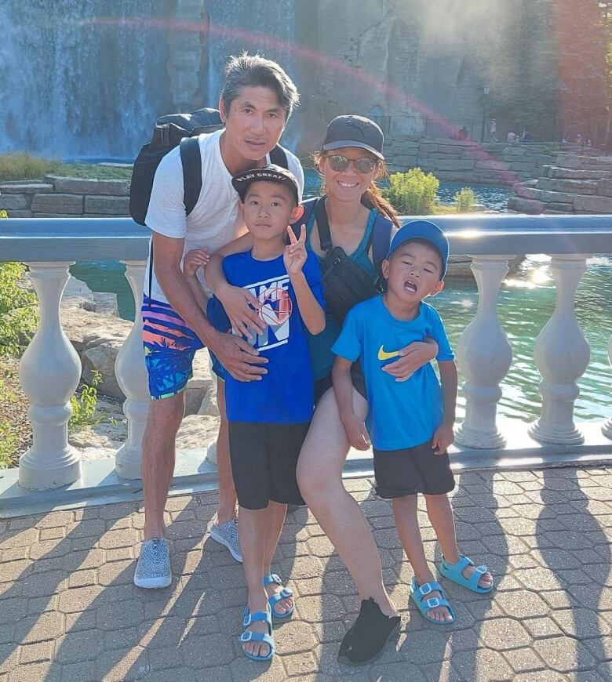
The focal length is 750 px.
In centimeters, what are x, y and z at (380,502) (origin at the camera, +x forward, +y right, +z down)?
(316, 31, 68)

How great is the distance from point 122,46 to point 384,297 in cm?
3004

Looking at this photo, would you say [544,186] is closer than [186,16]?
Yes

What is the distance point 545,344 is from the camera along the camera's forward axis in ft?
11.8

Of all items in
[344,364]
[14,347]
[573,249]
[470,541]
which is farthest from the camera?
[14,347]

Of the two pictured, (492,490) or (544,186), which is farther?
(544,186)

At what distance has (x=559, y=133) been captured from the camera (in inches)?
1455

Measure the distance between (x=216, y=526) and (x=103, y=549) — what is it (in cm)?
42

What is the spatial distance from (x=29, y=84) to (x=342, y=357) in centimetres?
2837

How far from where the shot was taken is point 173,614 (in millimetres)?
2406

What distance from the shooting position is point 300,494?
7.86 ft

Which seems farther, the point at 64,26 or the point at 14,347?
the point at 64,26

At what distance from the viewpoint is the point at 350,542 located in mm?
2285

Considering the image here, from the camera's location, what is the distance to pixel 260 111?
7.75 feet

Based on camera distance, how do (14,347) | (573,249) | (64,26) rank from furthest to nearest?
(64,26)
(14,347)
(573,249)

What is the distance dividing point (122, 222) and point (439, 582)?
1886 mm

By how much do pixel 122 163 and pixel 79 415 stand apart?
23400mm

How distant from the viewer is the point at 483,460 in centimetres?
351

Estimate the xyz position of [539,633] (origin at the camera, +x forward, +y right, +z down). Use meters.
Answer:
(2.31, 0.72, 0.90)

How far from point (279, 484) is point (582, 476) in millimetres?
1648

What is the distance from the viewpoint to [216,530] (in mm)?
2850

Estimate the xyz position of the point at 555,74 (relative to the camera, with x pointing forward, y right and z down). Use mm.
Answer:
(36812, 12204, -13050)

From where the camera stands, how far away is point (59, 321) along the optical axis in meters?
3.08
